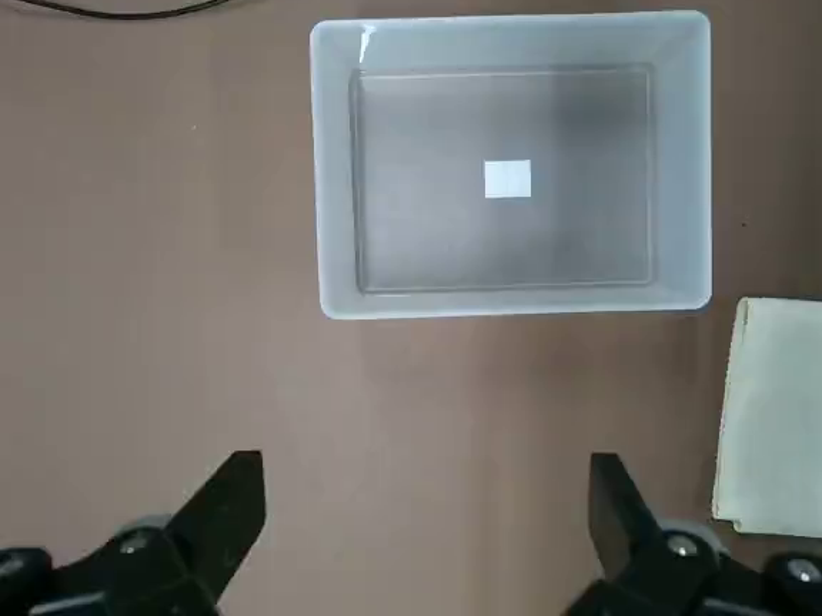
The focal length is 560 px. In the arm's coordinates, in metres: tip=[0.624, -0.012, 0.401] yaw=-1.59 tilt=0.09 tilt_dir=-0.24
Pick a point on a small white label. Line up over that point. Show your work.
Small white label: at (508, 180)
Going straight down, the gripper lands at: (450, 316)
Offset right in the image: about 0.058 m
Offset up in the image: about 0.136 m
Image right, in the arm's axes = (cos(yaw), sin(yaw)) = (cos(-1.59), sin(-1.59)) = (-0.019, -1.000)
Image up, in the arm's axes = (-sin(yaw), cos(yaw)) = (1.000, -0.019)
Move = offset right * image right + offset up * image up = 0.058 * (-0.019, -1.000) + 0.136 * (1.000, -0.019) = (0.135, -0.061) m
Goal = tip + move = (0.624, -0.012) + (0.135, -0.061) = (0.759, -0.073) m
Distance to move = sqrt(0.135^2 + (-0.061)^2) = 0.148 m
Lined up before the move (within 0.02 m)? 0.148 >= 0.02, so no
